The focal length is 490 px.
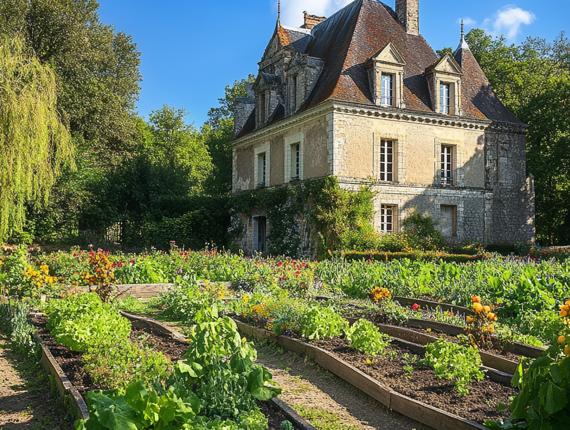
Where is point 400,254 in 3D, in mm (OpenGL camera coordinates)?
(3592, -1255, -15567)

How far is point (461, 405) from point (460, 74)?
64.2 feet

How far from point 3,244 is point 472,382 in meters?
20.0

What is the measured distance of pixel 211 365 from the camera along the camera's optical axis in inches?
154

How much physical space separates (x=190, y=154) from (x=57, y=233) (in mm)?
19231

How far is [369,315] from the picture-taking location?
753 cm

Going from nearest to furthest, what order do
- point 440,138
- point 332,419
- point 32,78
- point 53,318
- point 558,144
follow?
1. point 332,419
2. point 53,318
3. point 32,78
4. point 440,138
5. point 558,144

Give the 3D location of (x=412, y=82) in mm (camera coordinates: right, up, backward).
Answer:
(5392, 5619, -21471)

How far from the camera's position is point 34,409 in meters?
4.44

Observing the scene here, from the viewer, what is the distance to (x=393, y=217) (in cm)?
2019

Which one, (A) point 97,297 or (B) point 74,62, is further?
(B) point 74,62

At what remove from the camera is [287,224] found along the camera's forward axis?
67.4 feet

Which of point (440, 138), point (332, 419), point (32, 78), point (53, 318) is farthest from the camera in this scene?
point (440, 138)

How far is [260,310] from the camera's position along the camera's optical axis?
759 centimetres

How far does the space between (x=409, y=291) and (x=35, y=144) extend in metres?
9.04

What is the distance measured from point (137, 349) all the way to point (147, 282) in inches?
248

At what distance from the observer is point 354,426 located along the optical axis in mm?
4315

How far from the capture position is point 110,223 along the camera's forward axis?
23.8 m

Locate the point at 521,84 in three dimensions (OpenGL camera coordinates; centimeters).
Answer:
(1334, 734, -2885)

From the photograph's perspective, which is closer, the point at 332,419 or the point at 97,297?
the point at 332,419

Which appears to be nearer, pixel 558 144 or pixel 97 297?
pixel 97 297

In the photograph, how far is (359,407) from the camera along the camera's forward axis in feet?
15.6

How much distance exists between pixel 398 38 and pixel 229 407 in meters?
22.0
